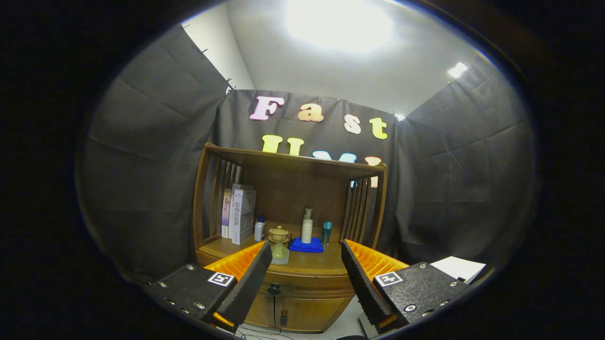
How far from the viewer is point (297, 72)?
1.859 m

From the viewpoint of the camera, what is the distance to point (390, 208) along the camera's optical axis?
1102 millimetres

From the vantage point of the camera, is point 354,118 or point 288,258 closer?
point 288,258

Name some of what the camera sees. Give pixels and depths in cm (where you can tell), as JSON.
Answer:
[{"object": "small white bottle", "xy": [259, 229], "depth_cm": 57.3}, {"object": "white sheet", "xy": [460, 268]}, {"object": "dark knob", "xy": [274, 287], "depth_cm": 32.9}, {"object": "pump bottle", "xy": [307, 226], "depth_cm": 63.2}, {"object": "teal tumbler", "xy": [326, 233], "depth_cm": 62.2}, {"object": "blue cloth", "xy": [305, 247], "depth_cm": 54.6}]

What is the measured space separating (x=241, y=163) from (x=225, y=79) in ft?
4.251

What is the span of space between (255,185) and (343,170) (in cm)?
44.6

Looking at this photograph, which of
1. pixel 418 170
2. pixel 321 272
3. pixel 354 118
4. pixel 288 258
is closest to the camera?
pixel 321 272

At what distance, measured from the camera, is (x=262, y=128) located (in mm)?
1149

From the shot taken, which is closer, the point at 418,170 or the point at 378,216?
the point at 378,216

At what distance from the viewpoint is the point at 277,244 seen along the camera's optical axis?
0.469 metres

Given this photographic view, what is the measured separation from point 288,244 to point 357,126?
1136 millimetres

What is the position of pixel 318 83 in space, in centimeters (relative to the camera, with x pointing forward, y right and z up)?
(203.7, 18.5, 168.0)

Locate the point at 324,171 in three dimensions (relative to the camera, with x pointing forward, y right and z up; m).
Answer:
(0.569, 0.066, 0.019)

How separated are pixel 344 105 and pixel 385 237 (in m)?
1.377

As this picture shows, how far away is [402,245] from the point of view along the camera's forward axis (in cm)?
89.0

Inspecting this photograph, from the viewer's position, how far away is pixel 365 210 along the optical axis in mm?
487

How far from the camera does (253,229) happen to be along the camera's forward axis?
0.669 m

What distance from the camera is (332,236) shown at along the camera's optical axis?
0.709m
